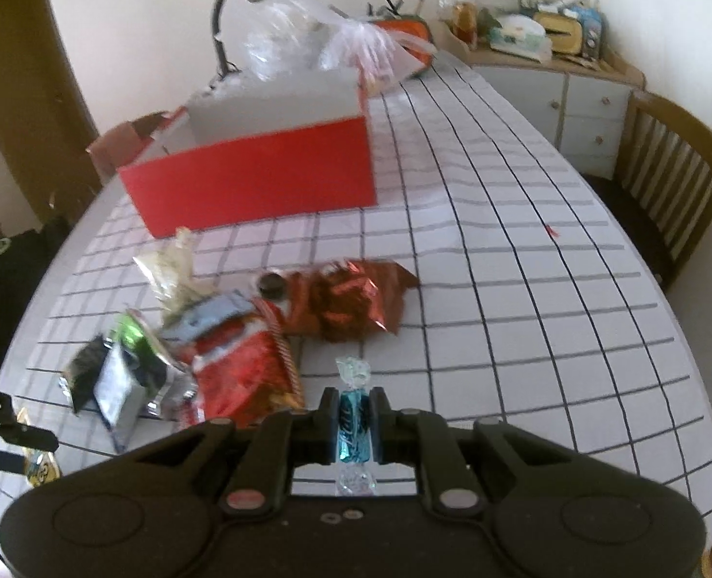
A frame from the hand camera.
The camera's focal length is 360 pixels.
what depth is the spot at (384, 193) at
Options: 20 cm | 39 cm | 55 cm | 28 cm
=> 39 cm
what depth is the spot at (503, 135) at
Options: 47 cm | 89 cm | 170 cm
=> 47 cm
For this image, is the spot at (338, 108) less than 36 cm away from the camera?
Options: Yes | No
=> No
Which is the more faraway one, the spot at (514, 236) or the spot at (402, 474)?
Options: the spot at (514, 236) | the spot at (402, 474)
=> the spot at (514, 236)
The spot at (357, 295) further away than the spot at (58, 281)?
Options: No | Yes
=> No
How far is the spot at (402, 474) located from the spot at (338, 108)?
Options: 16 cm | 23 cm | 48 cm | 33 cm
=> 48 cm
Quick check: how far is the spot at (503, 135) from the spot at (357, 295)?
Options: 83 cm | 39 cm
=> 39 cm
